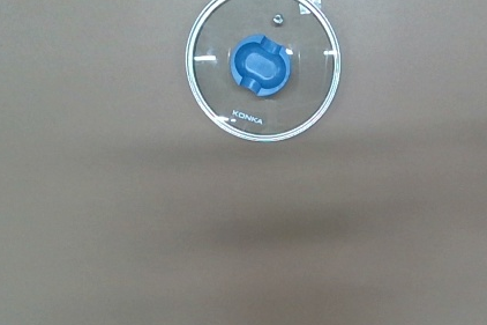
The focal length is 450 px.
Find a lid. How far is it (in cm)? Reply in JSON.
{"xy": [262, 45], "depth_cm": 44.7}
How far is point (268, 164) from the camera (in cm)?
53.0
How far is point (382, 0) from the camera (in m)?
0.484
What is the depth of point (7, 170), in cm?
51.7
